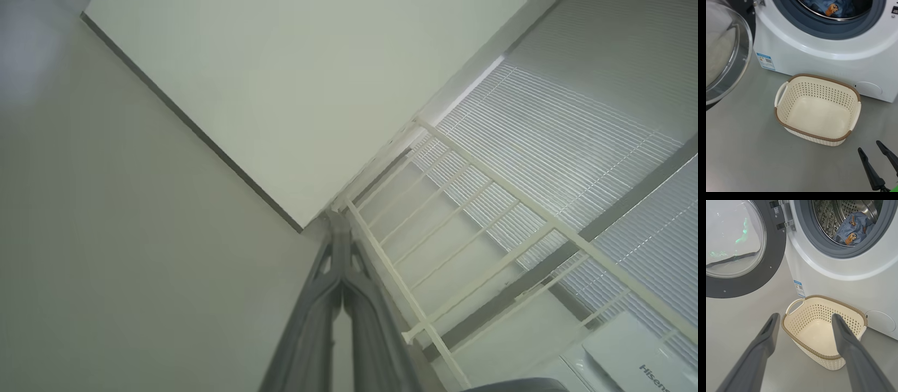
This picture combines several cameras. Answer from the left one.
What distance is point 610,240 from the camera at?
42.6 inches
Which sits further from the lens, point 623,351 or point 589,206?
Point 589,206
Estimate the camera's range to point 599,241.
43.3 inches
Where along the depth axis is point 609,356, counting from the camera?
15.2 inches
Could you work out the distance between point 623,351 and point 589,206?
40.6 inches
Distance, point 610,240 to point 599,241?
1.5 inches
